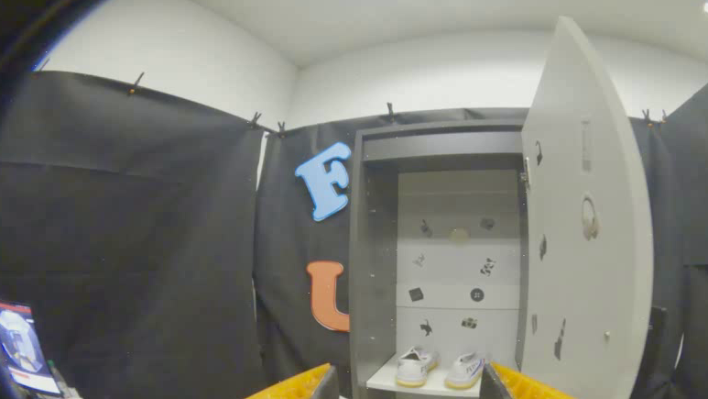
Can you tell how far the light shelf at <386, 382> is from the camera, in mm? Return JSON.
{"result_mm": 516}

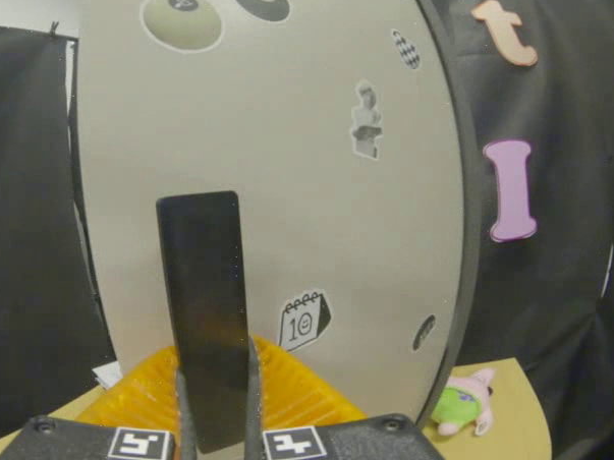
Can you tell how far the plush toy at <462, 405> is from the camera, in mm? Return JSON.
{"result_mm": 294}

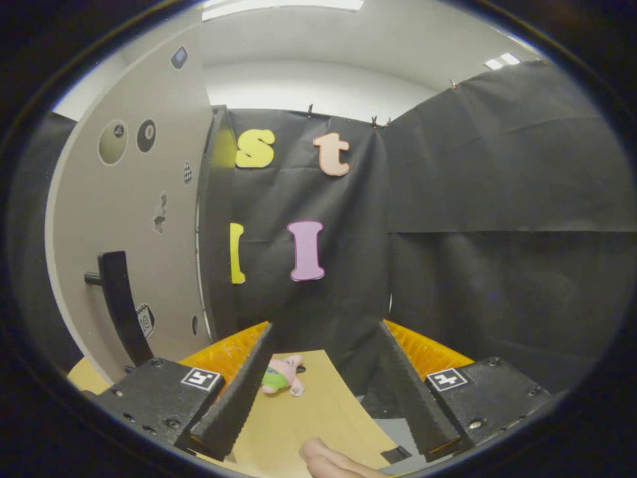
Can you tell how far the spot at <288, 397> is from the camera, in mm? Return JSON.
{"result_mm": 549}

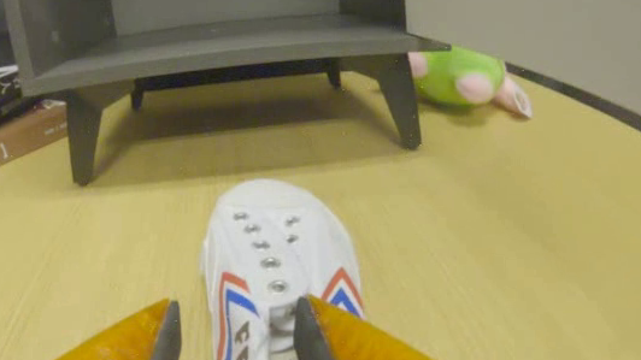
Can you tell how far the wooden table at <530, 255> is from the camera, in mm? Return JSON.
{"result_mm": 122}

